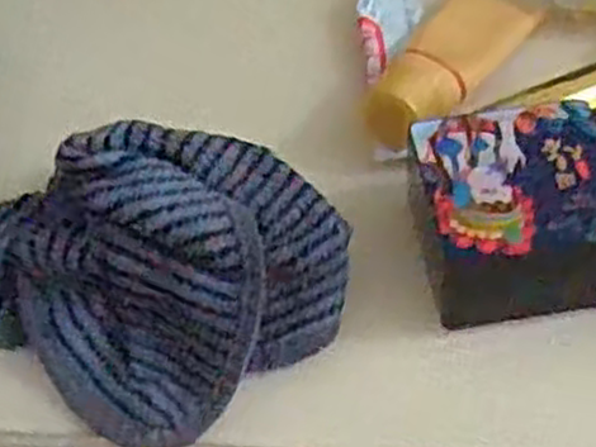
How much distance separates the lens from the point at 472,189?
0.333 m

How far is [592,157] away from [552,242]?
4.0cm

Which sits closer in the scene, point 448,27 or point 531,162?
point 531,162

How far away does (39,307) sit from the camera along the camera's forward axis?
1.129 ft

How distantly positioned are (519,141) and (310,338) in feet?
0.340

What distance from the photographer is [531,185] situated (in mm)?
333

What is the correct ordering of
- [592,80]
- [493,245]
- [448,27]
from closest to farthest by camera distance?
[493,245] → [592,80] → [448,27]

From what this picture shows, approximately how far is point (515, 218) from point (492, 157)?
0.029m

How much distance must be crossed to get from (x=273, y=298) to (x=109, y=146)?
0.076 meters

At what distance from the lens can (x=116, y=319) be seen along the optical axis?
334mm

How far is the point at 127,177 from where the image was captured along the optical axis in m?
0.332

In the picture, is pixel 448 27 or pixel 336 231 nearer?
pixel 336 231

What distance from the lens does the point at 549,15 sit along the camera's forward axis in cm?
44.0

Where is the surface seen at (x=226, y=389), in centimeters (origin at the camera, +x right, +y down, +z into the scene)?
(-2.4, 5.6, 32.4)

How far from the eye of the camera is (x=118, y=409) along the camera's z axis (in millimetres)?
332

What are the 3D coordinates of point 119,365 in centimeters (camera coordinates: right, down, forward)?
(-6.1, 4.9, 33.3)

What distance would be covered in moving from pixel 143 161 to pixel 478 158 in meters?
0.117

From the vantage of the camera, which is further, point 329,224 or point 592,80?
point 592,80

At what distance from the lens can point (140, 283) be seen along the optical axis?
1.083 ft

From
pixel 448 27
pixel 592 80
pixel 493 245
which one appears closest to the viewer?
pixel 493 245

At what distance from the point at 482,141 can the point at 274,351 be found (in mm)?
106

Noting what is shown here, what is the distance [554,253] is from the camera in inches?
12.58

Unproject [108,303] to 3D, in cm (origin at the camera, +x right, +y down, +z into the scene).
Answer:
(-6.5, 2.7, 33.4)
